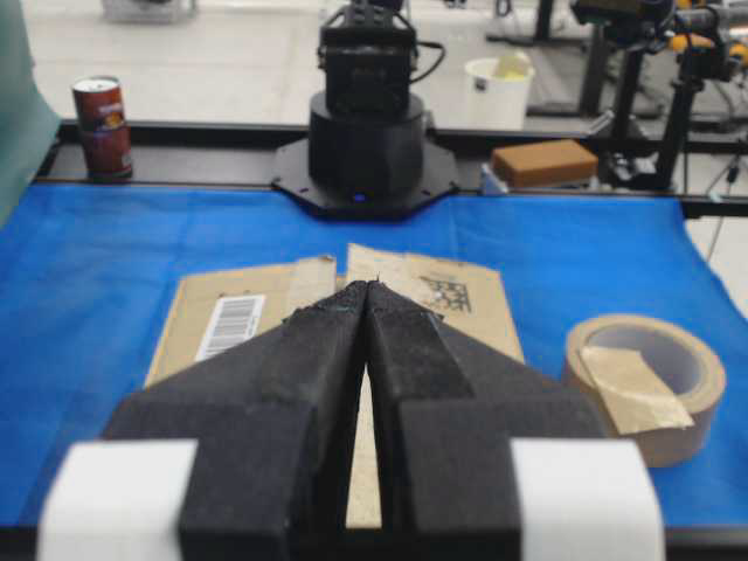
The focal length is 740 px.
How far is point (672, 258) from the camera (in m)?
0.71
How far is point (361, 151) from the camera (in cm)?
73.8
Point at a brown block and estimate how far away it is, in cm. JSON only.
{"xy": [544, 161], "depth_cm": 82.4}
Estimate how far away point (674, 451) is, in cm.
48.4
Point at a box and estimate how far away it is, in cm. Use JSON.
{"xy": [223, 317], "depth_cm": 43.4}
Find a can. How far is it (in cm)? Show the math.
Pixel: (103, 123)
Edge pixels: (96, 77), (112, 182)
Size in pixels = √((112 - 96)² + (182 - 77)²) = 106 px
True size ≈ 11.5 cm
Distance from the camera = focal length × true size / size in pixels = 740 × 11.5 / 106 = 80.3 cm
